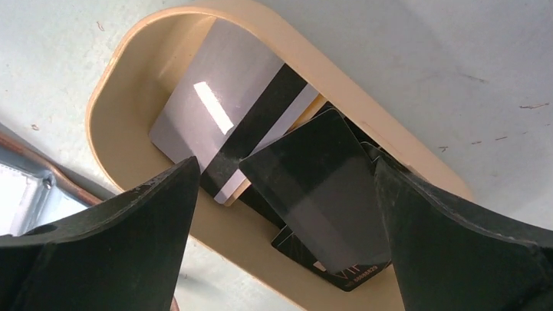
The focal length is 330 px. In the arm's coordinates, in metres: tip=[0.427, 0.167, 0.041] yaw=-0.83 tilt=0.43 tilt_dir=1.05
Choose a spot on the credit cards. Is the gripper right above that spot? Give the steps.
Credit cards: pixel (266, 139)
Spot straight below the gripper: (286, 161)
Offset right in the picture ≈ -0.010 m
Offset up in the picture ≈ 0.010 m
Picture right, in the arm's axes = (cos(yaw), sin(yaw)) = (cos(-0.83), sin(-0.83)) = (0.675, -0.738)
Picture up, in the arm's axes = (-sin(yaw), cos(yaw)) = (0.738, 0.675)
Move = offset right * picture right + offset up * picture up = -0.010 * (0.675, -0.738) + 0.010 * (0.738, 0.675) = (0.001, 0.014) m
New position = tip + move = (0.427, 0.167) + (0.001, 0.014) = (0.428, 0.181) m
Length of the move = sqrt(0.001^2 + 0.014^2) = 0.014 m
Lined up (within 0.02 m)? 0.014 < 0.02, so yes
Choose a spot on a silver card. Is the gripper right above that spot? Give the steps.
Silver card: pixel (207, 96)
Spot straight below the gripper: (286, 161)
Offset right in the picture ≈ -0.038 m
Offset up in the picture ≈ 0.027 m
Picture right, in the arm's axes = (cos(yaw), sin(yaw)) = (cos(-0.83), sin(-0.83)) = (0.675, -0.738)
Picture up, in the arm's axes = (-sin(yaw), cos(yaw)) = (0.738, 0.675)
Move = offset right * picture right + offset up * picture up = -0.038 * (0.675, -0.738) + 0.027 * (0.738, 0.675) = (-0.006, 0.046) m
New position = tip + move = (0.427, 0.167) + (-0.006, 0.046) = (0.421, 0.213) m
Length of the move = sqrt((-0.006)^2 + 0.046^2) = 0.046 m
Lined up (within 0.02 m)? 0.046 >= 0.02, so no
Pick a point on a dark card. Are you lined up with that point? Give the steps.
Dark card: pixel (318, 196)
Spot straight below the gripper: (286, 161)
Offset right in the picture ≈ 0.015 m
Offset up in the picture ≈ -0.018 m
Picture right, in the arm's axes = (cos(yaw), sin(yaw)) = (cos(-0.83), sin(-0.83)) = (0.675, -0.738)
Picture up, in the arm's axes = (-sin(yaw), cos(yaw)) = (0.738, 0.675)
Move = offset right * picture right + offset up * picture up = 0.015 * (0.675, -0.738) + (-0.018) * (0.738, 0.675) = (-0.003, -0.023) m
New position = tip + move = (0.427, 0.167) + (-0.003, -0.023) = (0.424, 0.144) m
Length of the move = sqrt((-0.003)^2 + (-0.023)^2) = 0.023 m
Lined up (within 0.02 m)? 0.023 >= 0.02, so no
